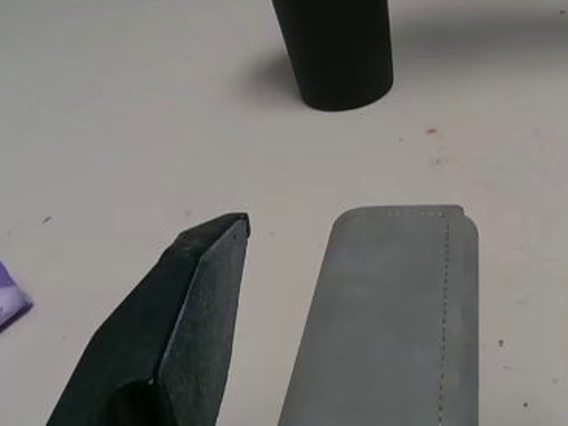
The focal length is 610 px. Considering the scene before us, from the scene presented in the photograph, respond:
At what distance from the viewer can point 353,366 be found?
19.4 cm

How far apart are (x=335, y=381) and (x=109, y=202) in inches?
7.61

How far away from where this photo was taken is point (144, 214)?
1.062 ft

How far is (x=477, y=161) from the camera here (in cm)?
29.8

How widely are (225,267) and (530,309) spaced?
0.154 meters

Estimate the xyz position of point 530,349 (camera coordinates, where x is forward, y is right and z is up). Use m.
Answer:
(0.208, 0.087, -0.048)

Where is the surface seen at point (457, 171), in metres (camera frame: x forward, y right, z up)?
(0.295, 0.087, 0.021)

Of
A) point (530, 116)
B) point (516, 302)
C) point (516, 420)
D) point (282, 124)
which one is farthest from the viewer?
point (282, 124)

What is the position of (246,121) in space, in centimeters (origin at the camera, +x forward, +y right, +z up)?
(38.0, -2.2, 5.7)

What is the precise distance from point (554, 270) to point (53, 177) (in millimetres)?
284

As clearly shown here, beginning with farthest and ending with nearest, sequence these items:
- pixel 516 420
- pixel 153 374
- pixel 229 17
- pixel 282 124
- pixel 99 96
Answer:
pixel 229 17, pixel 99 96, pixel 282 124, pixel 516 420, pixel 153 374

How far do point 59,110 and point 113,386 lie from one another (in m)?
0.409

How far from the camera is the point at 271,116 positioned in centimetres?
37.9

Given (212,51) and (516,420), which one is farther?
(212,51)

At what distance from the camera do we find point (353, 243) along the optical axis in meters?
0.238

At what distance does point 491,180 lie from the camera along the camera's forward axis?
0.284 meters

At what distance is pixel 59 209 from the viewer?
343mm

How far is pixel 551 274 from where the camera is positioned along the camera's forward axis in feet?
0.758

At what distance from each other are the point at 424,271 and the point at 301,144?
0.147m

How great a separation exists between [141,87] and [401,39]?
19.3cm

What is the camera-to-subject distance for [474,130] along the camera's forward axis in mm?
320

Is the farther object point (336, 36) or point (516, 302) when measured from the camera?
point (336, 36)

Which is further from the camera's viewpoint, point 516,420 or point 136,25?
point 136,25
